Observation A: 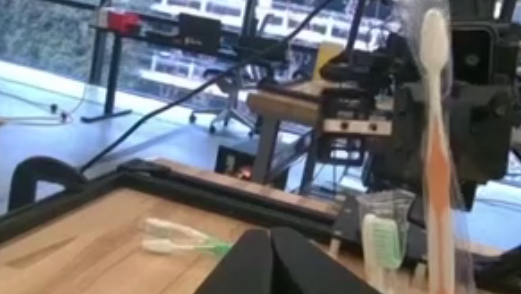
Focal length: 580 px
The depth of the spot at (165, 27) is 4.327 m.
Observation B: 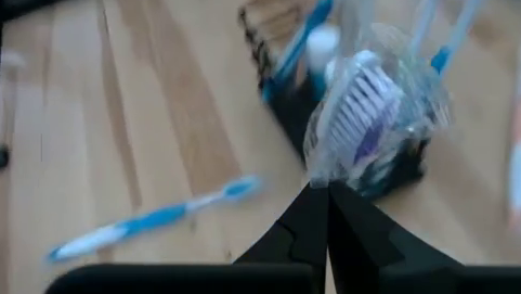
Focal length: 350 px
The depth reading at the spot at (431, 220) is 0.255 m.
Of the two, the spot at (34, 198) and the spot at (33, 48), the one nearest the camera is the spot at (34, 198).
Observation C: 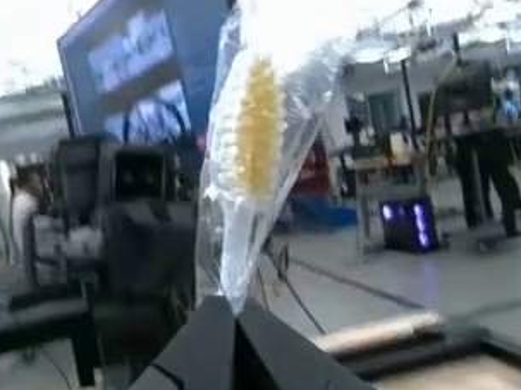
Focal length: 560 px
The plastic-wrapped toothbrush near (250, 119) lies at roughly 0.114 m from the camera.
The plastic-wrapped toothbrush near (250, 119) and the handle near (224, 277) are 0.032 m apart.
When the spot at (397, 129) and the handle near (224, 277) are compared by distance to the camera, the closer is the handle near (224, 277).
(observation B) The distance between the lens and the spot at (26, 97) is 0.427 m.
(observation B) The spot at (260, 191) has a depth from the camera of 0.299 m.
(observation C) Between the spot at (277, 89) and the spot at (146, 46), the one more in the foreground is the spot at (277, 89).
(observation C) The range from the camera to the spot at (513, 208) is 4.878 m.
